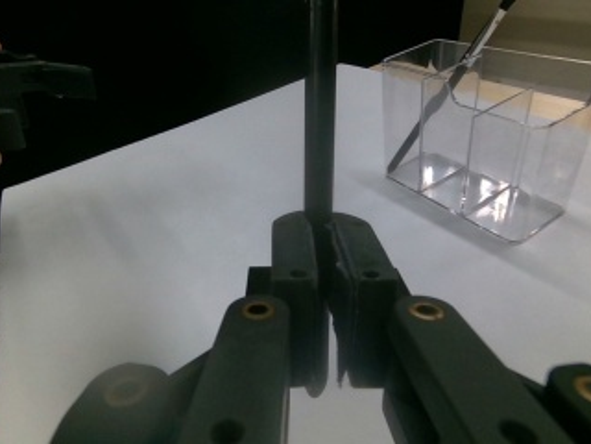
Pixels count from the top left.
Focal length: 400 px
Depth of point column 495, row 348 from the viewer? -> approximately 21.3 cm
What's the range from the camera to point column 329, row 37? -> approximately 7.7 cm
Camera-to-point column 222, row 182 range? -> approximately 39.0 cm
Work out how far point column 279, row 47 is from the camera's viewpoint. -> approximately 100.2 cm
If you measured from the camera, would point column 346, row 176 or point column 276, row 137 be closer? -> point column 346, row 176
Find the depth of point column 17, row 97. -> approximately 29.6 cm
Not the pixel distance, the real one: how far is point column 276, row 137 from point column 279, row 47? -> approximately 65.0 cm
